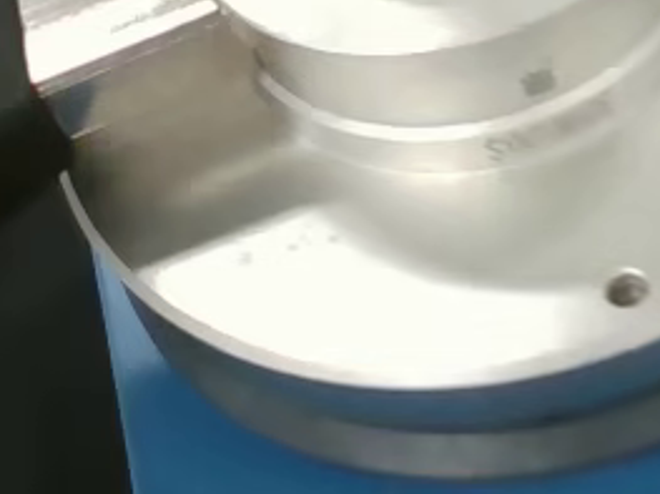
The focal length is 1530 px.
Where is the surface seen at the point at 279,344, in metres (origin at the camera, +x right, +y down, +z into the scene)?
(-0.007, 0.014, 0.225)

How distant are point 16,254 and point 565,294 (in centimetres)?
18.8

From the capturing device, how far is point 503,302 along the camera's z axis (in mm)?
218

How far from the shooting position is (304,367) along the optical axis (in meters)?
0.22

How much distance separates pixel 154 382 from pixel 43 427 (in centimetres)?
8.6

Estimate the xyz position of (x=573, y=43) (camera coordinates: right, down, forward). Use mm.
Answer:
(34, -29, 212)

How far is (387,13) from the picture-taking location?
0.702 feet

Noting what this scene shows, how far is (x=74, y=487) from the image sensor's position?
0.33 meters

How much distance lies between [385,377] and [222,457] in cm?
4.7

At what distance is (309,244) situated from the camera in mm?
232

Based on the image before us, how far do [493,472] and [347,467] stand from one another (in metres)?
0.03

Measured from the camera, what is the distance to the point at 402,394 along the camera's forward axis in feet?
0.71

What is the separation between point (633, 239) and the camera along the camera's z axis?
217mm

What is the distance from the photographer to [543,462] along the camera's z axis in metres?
0.23

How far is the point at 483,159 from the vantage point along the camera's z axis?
0.23m

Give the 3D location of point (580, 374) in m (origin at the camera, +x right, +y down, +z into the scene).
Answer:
(0.035, 0.018, 0.211)

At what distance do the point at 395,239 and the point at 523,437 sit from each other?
3.5cm

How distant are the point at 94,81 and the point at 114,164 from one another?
17mm
